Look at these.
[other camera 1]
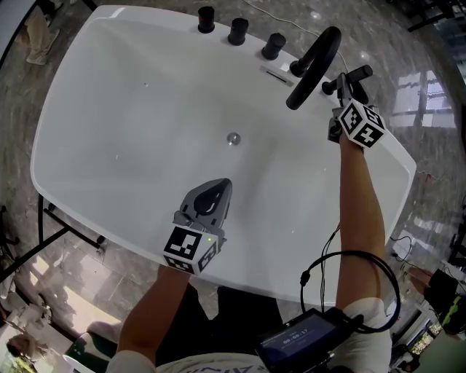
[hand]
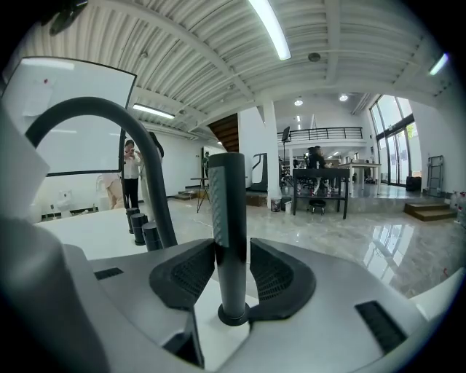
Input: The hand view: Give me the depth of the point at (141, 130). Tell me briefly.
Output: Maybe 12 cm.
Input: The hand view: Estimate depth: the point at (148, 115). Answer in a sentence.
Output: It's about 282 cm away.
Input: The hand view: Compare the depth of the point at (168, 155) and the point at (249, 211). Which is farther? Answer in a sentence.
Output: I think the point at (168, 155).
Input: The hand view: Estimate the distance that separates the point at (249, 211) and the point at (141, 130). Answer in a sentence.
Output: I'd say 234 cm.
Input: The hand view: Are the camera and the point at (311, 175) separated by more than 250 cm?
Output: No.
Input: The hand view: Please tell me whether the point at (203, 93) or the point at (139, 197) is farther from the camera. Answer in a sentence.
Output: That's the point at (139, 197).
